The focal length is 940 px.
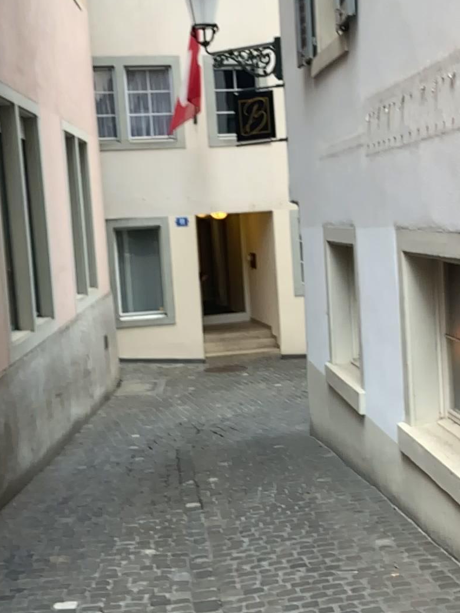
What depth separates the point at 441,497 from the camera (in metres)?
4.70

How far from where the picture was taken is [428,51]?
434 centimetres

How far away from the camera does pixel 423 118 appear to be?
4562 millimetres

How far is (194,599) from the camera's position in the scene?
172 inches

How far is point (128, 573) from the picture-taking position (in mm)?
4877
